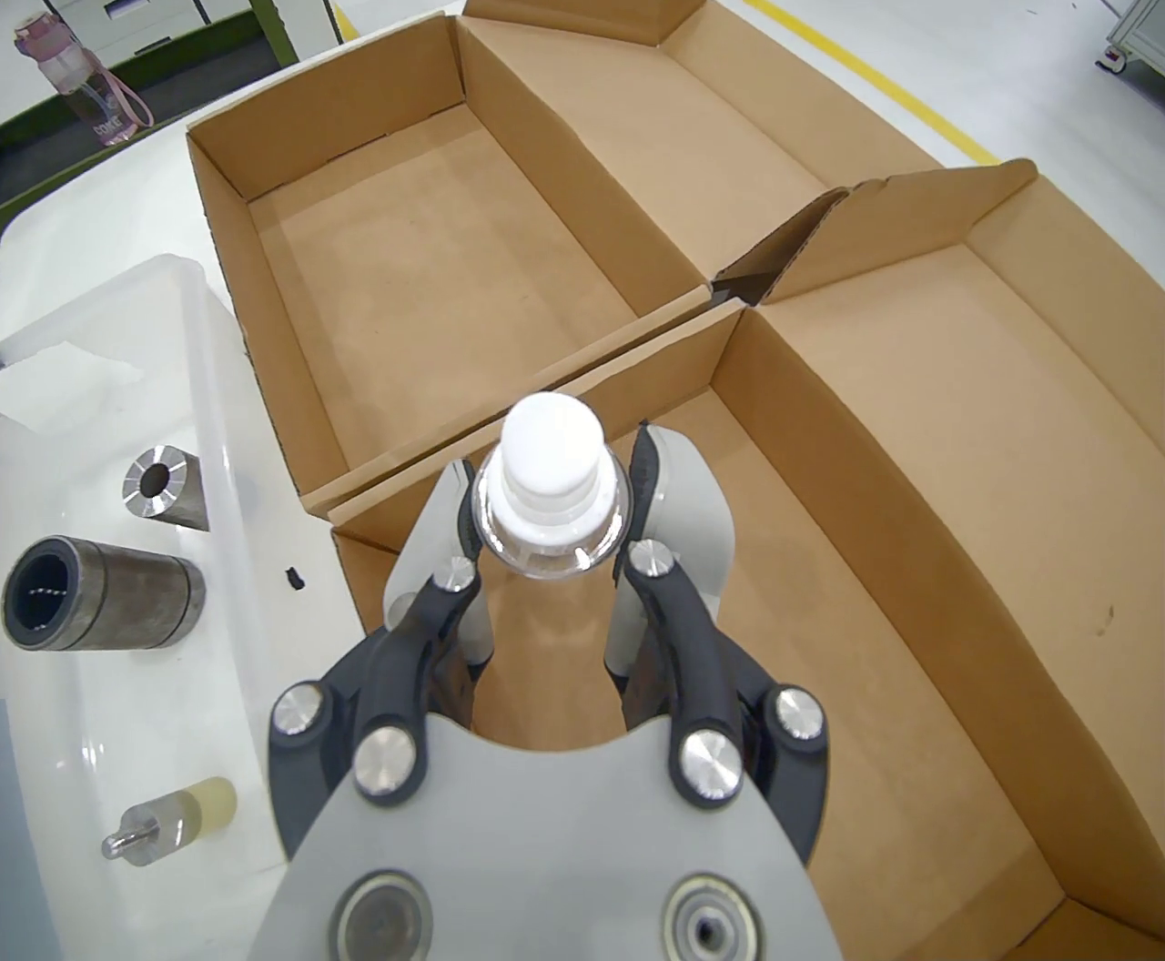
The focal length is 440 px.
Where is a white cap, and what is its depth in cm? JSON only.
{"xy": [552, 479], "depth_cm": 8.3}
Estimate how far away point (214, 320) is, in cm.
19.3
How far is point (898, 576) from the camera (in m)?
0.191
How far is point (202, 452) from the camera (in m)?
0.160
